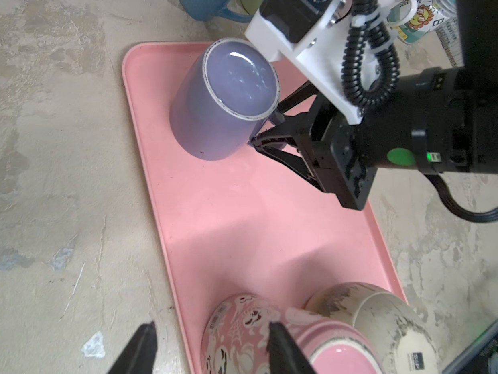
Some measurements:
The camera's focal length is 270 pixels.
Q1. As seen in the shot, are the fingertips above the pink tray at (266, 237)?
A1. Nope.

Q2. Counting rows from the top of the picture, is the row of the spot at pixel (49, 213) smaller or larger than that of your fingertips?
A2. Smaller.

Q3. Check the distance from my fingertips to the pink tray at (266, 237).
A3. 208mm.

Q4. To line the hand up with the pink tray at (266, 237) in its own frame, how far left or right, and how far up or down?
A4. Right: 61mm, down: 115mm.

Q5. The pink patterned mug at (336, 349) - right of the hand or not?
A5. Yep.

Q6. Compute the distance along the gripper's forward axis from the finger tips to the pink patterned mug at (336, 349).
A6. 32mm.

